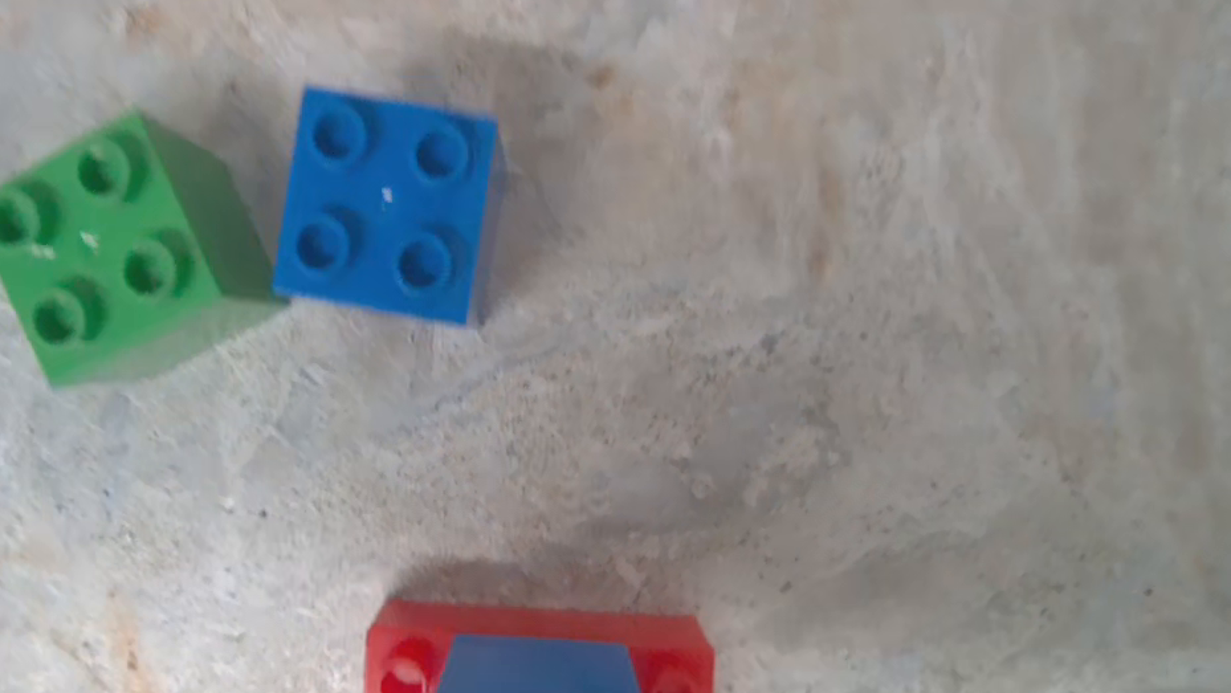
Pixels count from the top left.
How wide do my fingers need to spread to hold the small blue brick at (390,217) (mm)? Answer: 33 millimetres
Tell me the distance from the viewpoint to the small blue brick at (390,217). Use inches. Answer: 5.6 inches
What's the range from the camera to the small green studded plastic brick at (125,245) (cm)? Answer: 14.5 centimetres
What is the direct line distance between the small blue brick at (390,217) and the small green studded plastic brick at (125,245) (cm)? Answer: 4.3 centimetres
